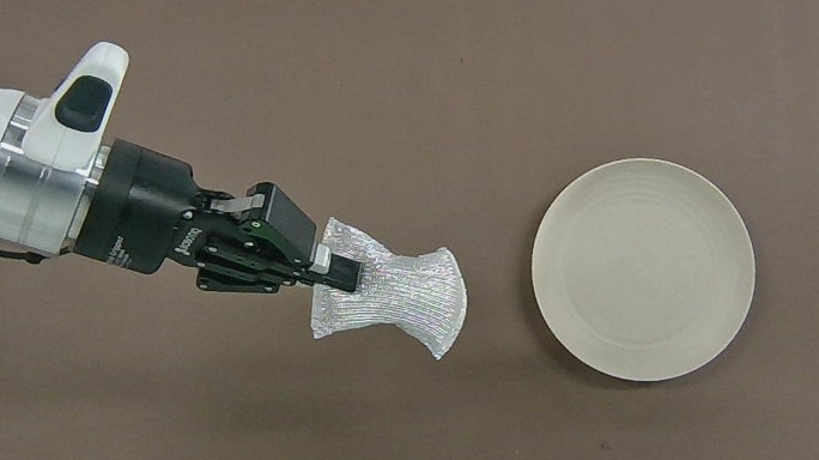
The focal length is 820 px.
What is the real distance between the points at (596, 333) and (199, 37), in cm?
52.6
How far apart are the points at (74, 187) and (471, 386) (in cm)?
48.4
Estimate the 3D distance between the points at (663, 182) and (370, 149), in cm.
30.9
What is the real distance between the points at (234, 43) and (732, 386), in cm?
63.6
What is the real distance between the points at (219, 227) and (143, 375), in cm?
41.5
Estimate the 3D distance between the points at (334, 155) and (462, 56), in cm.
17.3
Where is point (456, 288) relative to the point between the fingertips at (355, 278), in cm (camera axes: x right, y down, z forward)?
7.1, 0.8, 2.7
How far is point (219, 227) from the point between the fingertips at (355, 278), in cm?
10.8
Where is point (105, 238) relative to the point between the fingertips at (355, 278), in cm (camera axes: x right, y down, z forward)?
-13.4, -2.7, -9.2
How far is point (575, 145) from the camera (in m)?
0.872
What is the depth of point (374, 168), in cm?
87.3
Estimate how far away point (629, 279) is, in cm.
84.6
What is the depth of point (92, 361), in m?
0.842
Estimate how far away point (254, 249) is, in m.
0.519
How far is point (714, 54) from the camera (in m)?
0.883
